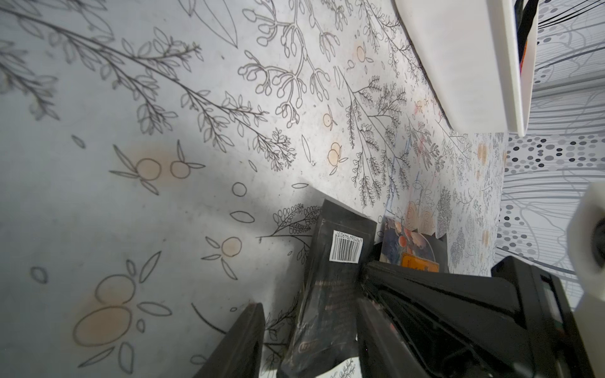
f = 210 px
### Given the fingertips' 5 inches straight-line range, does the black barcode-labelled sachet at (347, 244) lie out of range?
no

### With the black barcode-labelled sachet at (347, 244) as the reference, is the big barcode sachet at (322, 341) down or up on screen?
down

